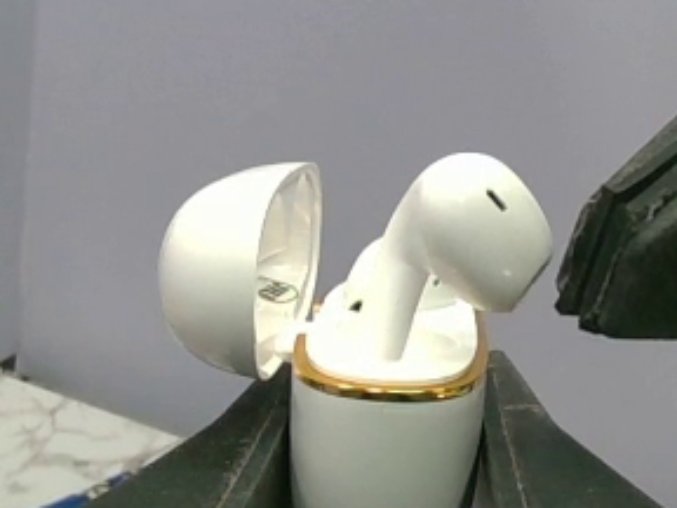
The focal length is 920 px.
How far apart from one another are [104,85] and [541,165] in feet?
1.360

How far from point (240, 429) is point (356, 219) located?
69.6 cm

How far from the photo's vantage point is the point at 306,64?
2.580 feet

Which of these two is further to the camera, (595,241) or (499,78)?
(499,78)

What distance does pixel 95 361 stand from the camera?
959mm

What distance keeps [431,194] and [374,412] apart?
2.6 cm

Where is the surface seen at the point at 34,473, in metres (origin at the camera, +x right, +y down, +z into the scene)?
(-0.250, 0.182, 0.788)

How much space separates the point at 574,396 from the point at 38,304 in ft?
1.805

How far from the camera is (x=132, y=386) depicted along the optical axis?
94.7 cm

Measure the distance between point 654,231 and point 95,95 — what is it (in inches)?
33.09

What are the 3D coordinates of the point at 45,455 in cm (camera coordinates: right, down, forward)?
(-24.9, 17.3, 81.7)

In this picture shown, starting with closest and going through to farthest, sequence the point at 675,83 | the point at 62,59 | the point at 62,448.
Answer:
the point at 675,83, the point at 62,448, the point at 62,59

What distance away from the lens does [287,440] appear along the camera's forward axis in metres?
0.112

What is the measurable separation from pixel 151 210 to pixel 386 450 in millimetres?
804

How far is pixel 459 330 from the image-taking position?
11.7cm

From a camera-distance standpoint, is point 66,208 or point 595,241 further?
point 66,208

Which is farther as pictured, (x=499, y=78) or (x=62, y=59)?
(x=62, y=59)

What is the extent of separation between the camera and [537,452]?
98 millimetres

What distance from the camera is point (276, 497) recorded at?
0.102 m

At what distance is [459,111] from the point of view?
2.429 feet

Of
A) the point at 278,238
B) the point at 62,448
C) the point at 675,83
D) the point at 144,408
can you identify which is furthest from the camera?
the point at 144,408

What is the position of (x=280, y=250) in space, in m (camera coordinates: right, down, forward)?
(-0.008, -0.001, 0.135)

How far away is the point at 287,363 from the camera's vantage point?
13.3 cm
